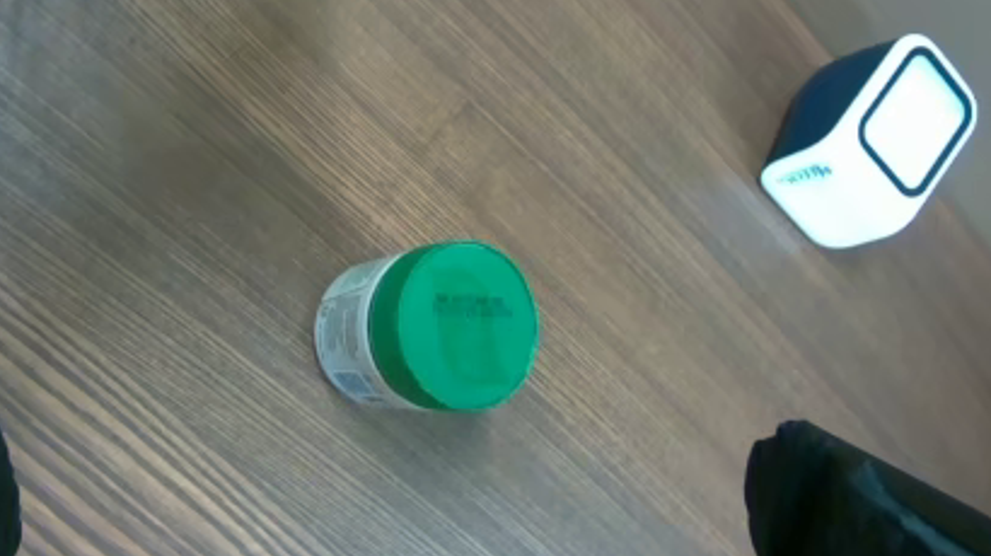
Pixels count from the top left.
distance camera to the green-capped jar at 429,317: 29.7 cm.
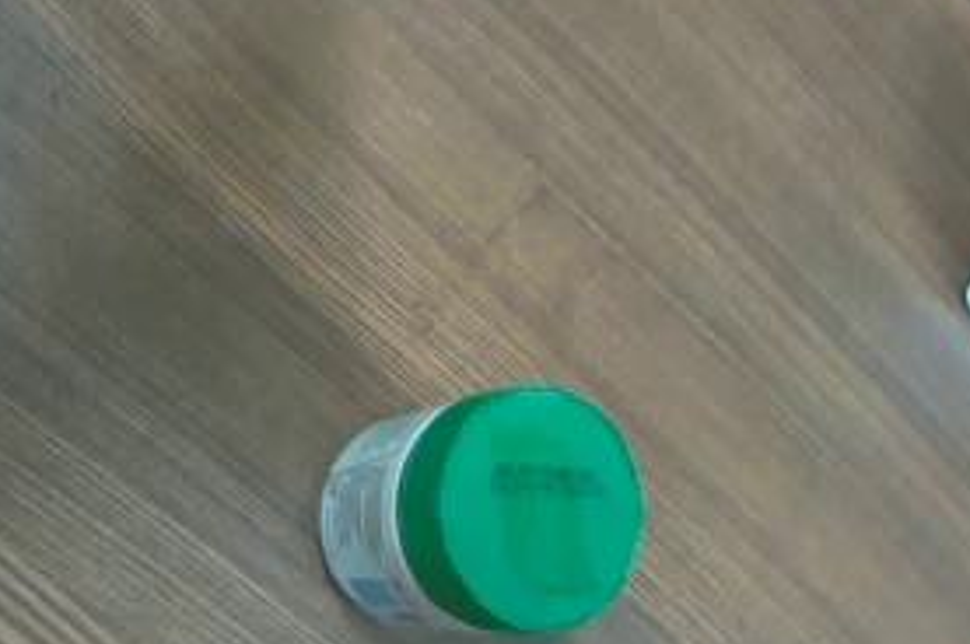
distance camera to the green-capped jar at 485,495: 29.6 cm.
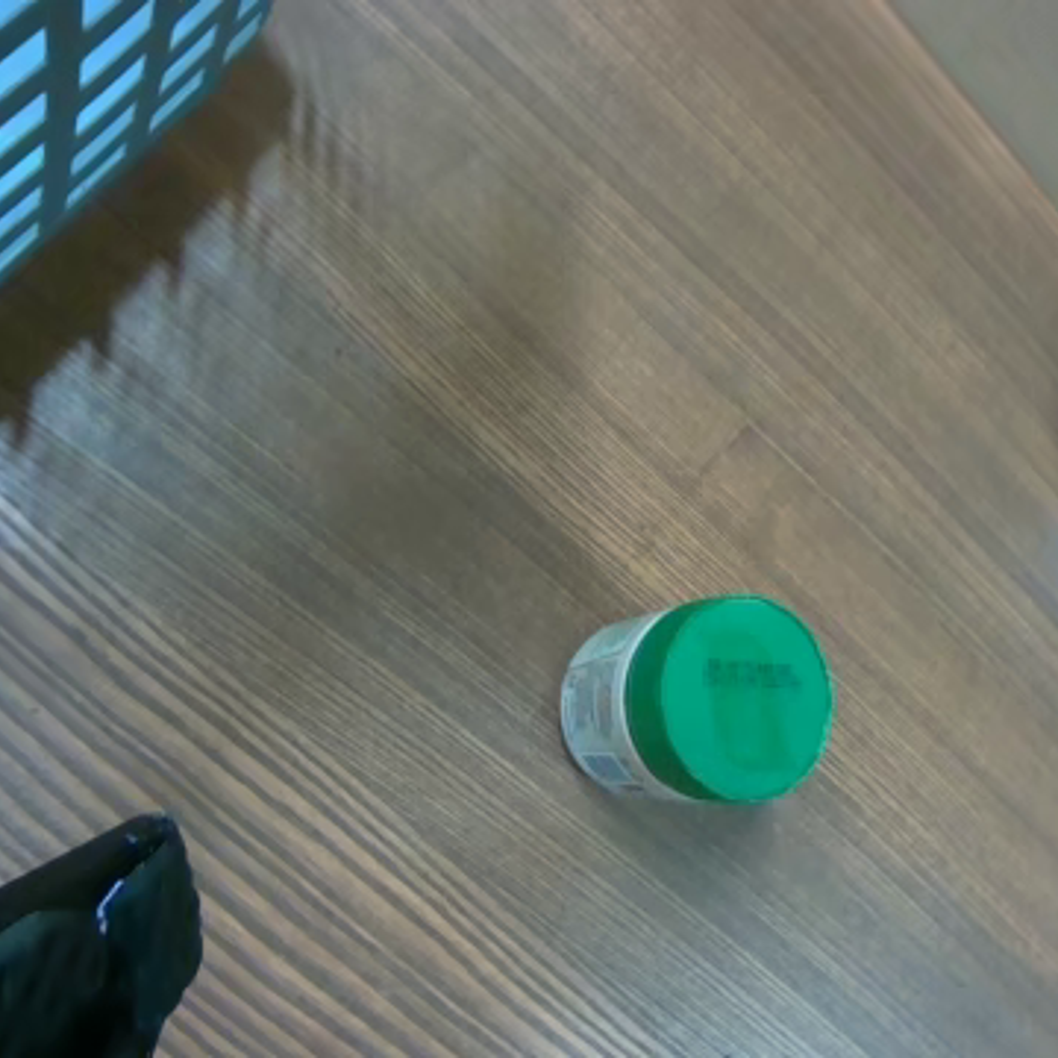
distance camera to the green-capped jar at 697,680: 29.7 cm.
